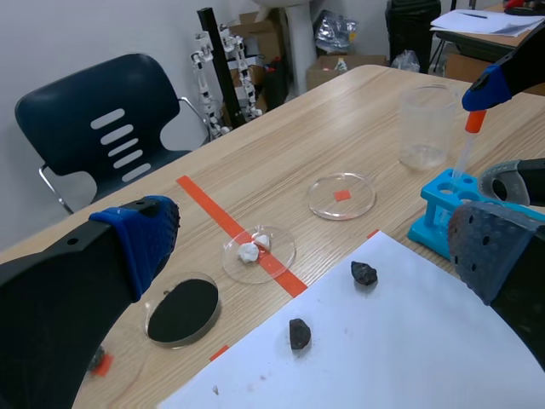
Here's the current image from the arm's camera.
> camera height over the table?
0.305 metres
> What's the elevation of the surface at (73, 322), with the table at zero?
0.248 metres
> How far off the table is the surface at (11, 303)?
0.263 metres
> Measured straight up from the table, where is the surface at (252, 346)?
0.000 metres
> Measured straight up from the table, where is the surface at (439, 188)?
0.070 metres
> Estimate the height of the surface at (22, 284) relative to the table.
0.264 metres
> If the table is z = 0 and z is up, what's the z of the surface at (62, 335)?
0.248 metres
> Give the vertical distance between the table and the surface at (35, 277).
0.263 metres
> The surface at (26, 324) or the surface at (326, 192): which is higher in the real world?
the surface at (26, 324)
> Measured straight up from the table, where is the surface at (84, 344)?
0.241 metres
